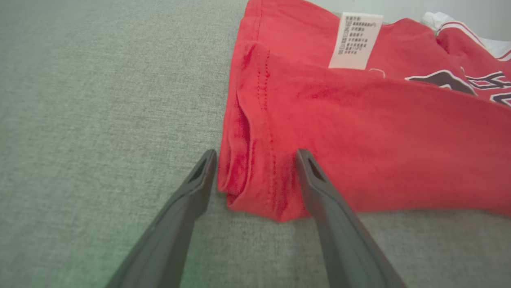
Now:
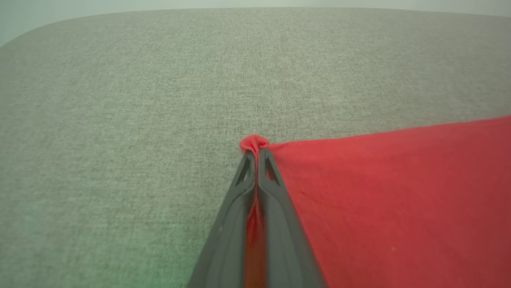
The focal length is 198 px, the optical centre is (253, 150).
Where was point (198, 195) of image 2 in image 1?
[180, 65]
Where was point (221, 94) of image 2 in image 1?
[203, 26]
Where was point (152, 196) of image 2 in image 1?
[148, 63]
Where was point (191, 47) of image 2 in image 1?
[186, 4]
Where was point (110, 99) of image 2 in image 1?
[122, 20]
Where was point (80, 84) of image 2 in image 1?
[98, 11]
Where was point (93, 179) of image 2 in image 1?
[106, 53]
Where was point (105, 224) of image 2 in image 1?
[113, 72]
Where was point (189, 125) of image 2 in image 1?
[179, 36]
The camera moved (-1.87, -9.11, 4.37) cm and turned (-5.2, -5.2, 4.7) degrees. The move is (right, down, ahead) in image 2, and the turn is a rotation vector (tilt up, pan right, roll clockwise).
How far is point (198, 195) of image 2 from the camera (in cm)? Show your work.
In image 1: (180, 65)
Lens distortion: small
Corrected for the turn = (180, 65) rotated by (5.2, 5.2, -4.7) degrees = (190, 52)
Shift in y = 52 - 195 = -143 px
Pixels from centre = 52 - 150 = -98 px
Depth = (focal length * move down - pixels from centre * move ahead) / shift = (198 * (-9.11) - (-98) * 4.37) / (-143) = (-1803.78 - (-428.26)) / (-143) = -1375.52 / (-143) = 9.6 cm
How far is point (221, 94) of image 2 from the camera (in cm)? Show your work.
In image 1: (203, 26)
Lens distortion: small
Corrected for the turn = (203, 26) rotated by (5.2, 5.2, -4.7) degrees = (208, 7)
Shift in y = 7 - 94 = -87 px
Pixels from centre = 7 - 150 = -143 px
Depth = (focal length * move down - pixels from centre * move ahead) / shift = (198 * (-9.11) - (-143) * 4.37) / (-87) = (-1803.78 - (-624.91)) / (-87) = -1178.87 / (-87) = 13.6 cm
